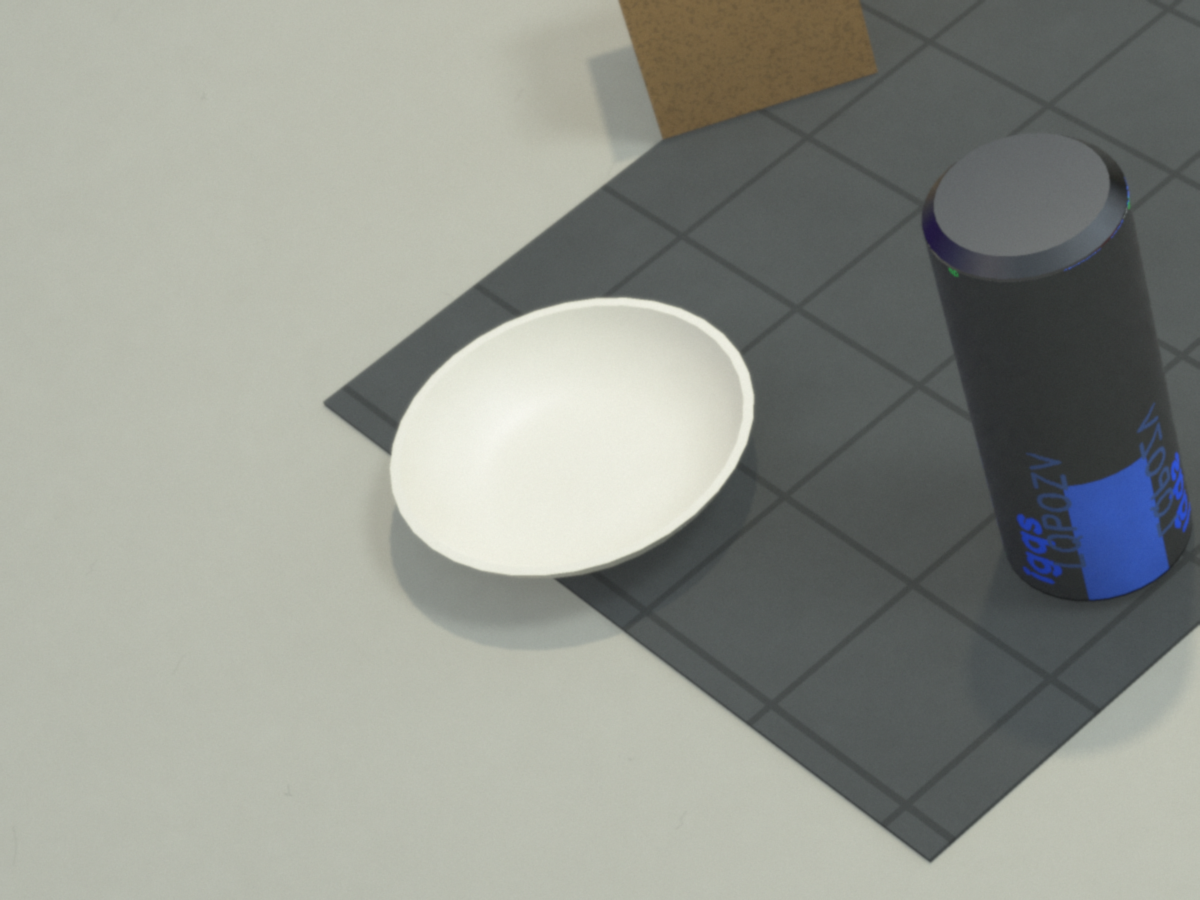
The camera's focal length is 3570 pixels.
The depth of the point at 1120,77 exceeds that of the can at 1060,363 by 22 centimeters.
The range from the camera to the bowl at 572,438 is 107 centimeters.
The bowl at 572,438 and the can at 1060,363 sit about 21 centimeters from each other.
